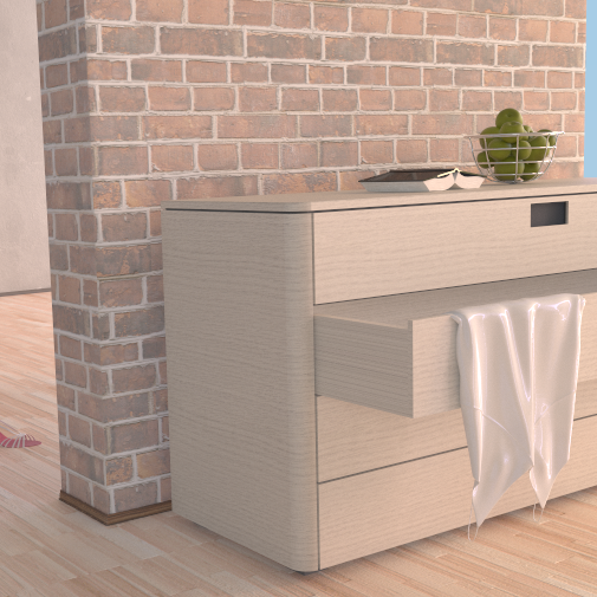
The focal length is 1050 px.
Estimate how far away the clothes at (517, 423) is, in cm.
162.1
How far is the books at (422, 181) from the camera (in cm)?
198.2
